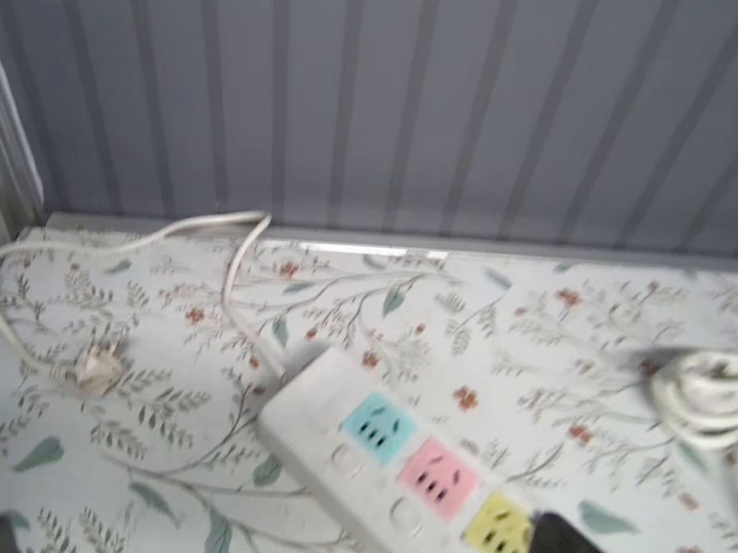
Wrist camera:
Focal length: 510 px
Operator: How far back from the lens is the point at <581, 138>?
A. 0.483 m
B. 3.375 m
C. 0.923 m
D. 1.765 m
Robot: A
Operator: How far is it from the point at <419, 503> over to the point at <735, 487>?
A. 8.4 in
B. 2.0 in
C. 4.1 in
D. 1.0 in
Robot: A
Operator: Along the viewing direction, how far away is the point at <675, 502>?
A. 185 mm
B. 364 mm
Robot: B
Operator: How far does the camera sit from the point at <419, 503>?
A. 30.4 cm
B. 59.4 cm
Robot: A
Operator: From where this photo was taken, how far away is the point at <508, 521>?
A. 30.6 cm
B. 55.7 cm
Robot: A
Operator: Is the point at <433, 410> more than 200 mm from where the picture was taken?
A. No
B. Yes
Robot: B
